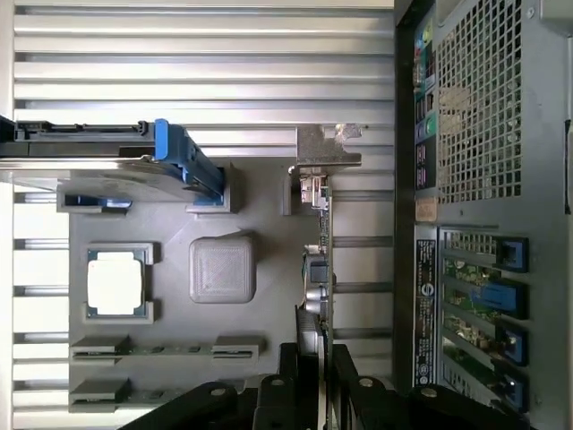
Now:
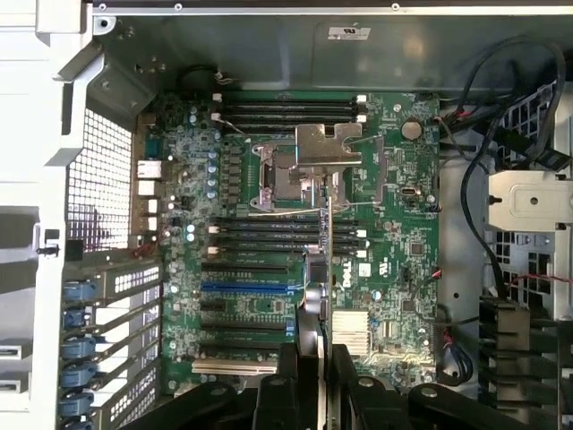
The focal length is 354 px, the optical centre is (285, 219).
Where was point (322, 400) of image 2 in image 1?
moved
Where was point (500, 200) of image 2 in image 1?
out of view
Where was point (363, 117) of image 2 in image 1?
out of view
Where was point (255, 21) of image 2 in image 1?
out of view
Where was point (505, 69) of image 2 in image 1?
out of view
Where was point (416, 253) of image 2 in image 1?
out of view
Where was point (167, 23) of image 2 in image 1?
out of view
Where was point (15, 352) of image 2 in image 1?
[249, 355]
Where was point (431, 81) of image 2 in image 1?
out of view
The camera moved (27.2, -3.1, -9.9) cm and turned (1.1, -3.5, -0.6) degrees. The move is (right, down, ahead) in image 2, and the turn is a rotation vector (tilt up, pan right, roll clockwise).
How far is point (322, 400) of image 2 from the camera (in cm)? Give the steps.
In image 1: it moved, so can't triangulate
Estimated depth ≈ 11.7 cm
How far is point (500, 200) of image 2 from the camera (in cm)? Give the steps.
In image 1: out of view, so can't triangulate
Estimated depth ≈ 27.9 cm
